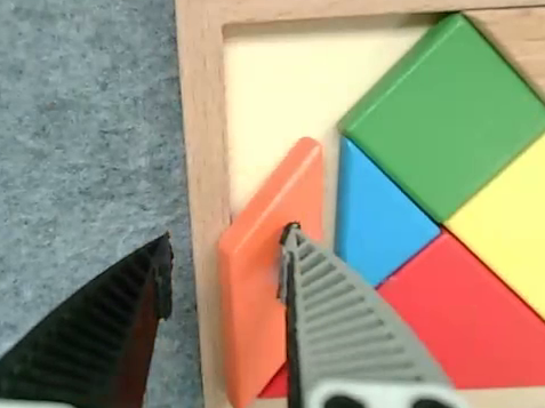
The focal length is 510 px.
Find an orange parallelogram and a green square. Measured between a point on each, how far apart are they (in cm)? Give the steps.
Orange parallelogram: pixel (263, 278), depth ≈ 13.0 cm
Green square: pixel (449, 113), depth ≈ 11.7 cm
Offset in the image plane ≈ 5.7 cm
Depth offset = 13.0 − 11.7 = 1.3 cm
Straight-line distance = √(offset in the image plane² + depth offset²) = √(5.7² + 1.3²) = 5.8 cm
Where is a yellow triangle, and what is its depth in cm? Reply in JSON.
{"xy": [519, 242], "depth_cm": 12.8}
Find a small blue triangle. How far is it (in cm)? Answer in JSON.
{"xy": [381, 222], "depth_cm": 12.6}
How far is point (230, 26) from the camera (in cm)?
11.7
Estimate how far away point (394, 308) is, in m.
0.13
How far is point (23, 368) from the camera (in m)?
0.09
